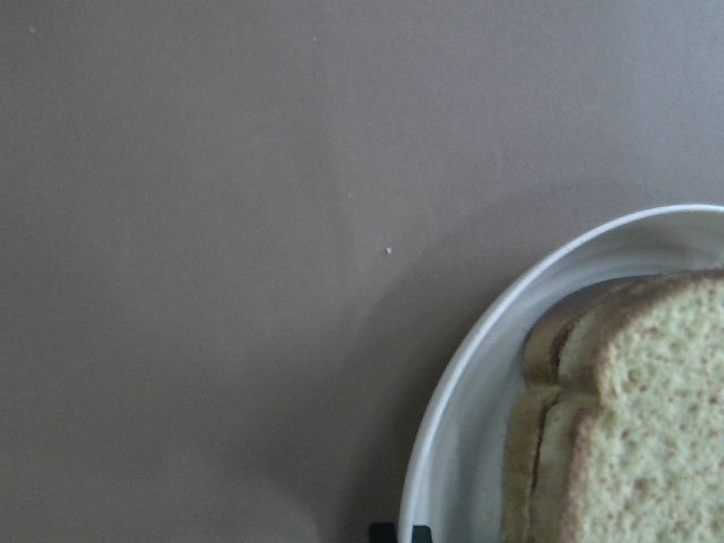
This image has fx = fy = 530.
1. depth check: pixel (695,449) beyond pixel (355,522)?
Nope
2. What's the range from the camera to pixel (268,511) (metres)? A rough figure will do.
0.16
3. Depth estimate for pixel (149,430), please. (Unit: metres) A rough figure will do.
0.15
